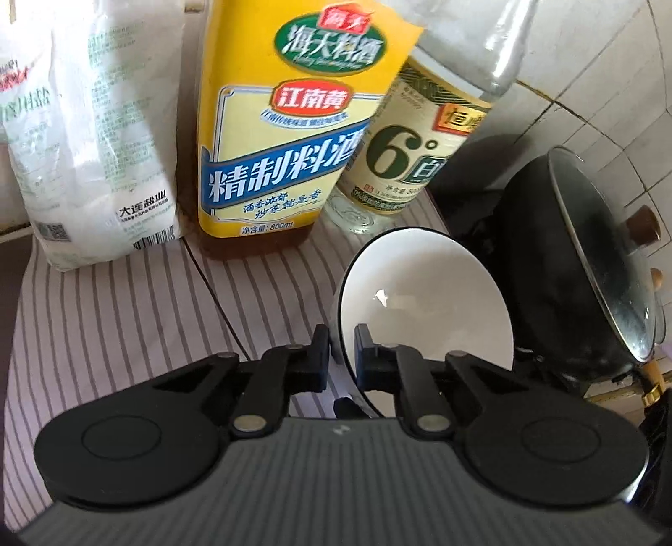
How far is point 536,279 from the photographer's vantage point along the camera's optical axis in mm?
227

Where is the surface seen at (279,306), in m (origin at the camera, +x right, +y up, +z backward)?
(-0.037, -0.029, -0.193)

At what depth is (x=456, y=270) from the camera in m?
0.183

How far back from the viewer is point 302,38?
75mm

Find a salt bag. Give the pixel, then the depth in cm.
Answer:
(93, 139), 10.2 cm

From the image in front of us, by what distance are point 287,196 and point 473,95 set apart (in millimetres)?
106

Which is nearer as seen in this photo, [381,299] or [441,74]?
[441,74]

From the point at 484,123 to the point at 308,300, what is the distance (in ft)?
0.822

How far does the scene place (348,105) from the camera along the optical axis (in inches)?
4.31

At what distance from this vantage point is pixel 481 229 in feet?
1.055

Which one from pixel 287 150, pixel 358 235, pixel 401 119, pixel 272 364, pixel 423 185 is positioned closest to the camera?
pixel 272 364

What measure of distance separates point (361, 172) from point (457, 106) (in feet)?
0.241

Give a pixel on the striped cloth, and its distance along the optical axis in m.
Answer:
(126, 319), 0.152 m

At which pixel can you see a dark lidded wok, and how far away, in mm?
(588, 273), 181 mm

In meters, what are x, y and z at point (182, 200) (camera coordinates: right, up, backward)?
(-0.093, 0.036, -0.168)

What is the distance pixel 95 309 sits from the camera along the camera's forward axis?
145 millimetres

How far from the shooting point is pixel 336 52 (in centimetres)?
8.4

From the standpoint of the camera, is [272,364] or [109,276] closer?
[272,364]

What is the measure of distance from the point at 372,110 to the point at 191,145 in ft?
0.319

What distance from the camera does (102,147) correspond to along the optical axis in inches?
4.24
